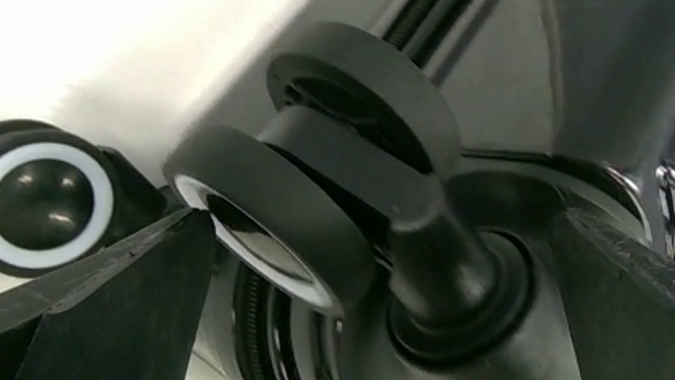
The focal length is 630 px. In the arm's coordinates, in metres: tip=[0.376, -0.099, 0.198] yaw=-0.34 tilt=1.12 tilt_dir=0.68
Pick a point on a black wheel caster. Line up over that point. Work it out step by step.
Black wheel caster: at (28, 190)
Spot straight below the gripper: (373, 215)
Gap right in the picture ≈ -0.027 m
Gap up in the picture ≈ -0.001 m
Picture right, in the arm's axes = (cos(yaw), sin(yaw)) = (cos(-0.34), sin(-0.34)) = (0.943, -0.333)
Picture up, in the arm's axes = (-sin(yaw), cos(yaw)) = (0.333, 0.943)
Move = gap right · picture right + gap up · picture up = -0.027 · (0.943, -0.333) + (-0.001) · (0.333, 0.943) = (-0.026, 0.008) m
Target = tip + move = (0.376, -0.099) + (-0.026, 0.008) = (0.350, -0.091) m
Distance to move = √((-0.026)² + 0.008²) = 0.027 m
Lined up already (within 0.02 m)? 0.027 ≥ 0.02, so no
